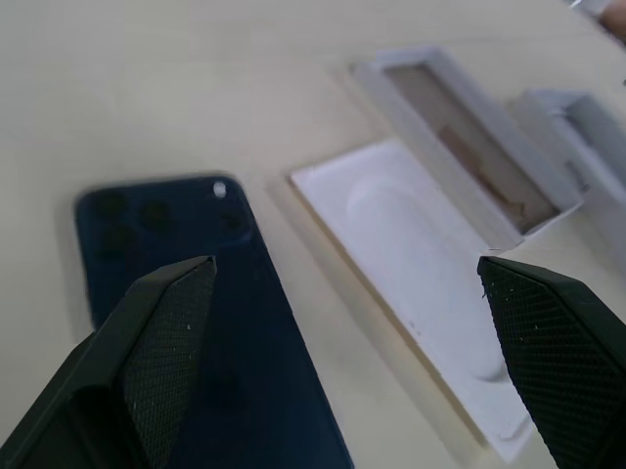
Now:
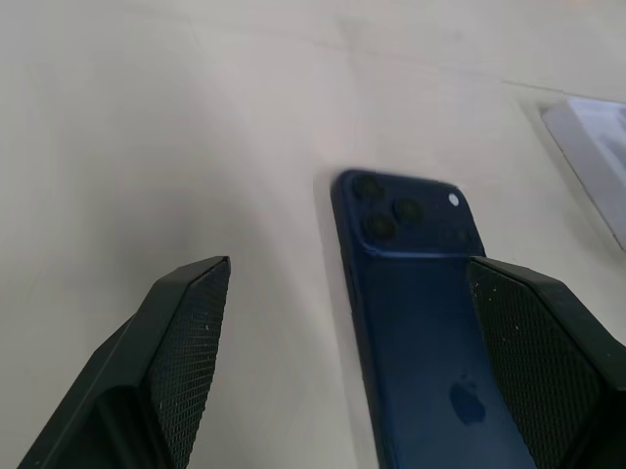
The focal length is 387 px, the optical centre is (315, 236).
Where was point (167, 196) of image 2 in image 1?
out of view
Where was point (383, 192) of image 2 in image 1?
[129, 203]
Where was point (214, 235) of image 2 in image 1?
out of view
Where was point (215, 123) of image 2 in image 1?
out of view
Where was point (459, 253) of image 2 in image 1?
[223, 244]
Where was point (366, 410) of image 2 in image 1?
hidden
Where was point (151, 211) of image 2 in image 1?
out of view
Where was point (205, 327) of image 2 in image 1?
on the gripper
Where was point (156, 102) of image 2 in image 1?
out of view
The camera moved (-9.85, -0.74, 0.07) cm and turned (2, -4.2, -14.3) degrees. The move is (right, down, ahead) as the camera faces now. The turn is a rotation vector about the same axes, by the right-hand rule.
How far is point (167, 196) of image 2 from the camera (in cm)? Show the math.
Match in image 1: out of view, so can't triangulate
Estimated depth ≈ 14.4 cm
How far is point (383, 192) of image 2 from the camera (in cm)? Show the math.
Match in image 1: (129, 203)
Lens distortion: small
Without the rotation = (129, 203) rotated by (-2, 4.2, 14.3) degrees = (175, 177)
Shift in x = 175 - 383 = -208 px
Pixels from centre = 175 - 315 = -140 px
Depth = (focal length × move right - pixels from centre × move ahead) / shift = (387 × (-9.85) - (-140) × 0.07) / (-208) = (-3811.95 - (-9.8)) / (-208) = -3802.15 / (-208) = 18.3 cm
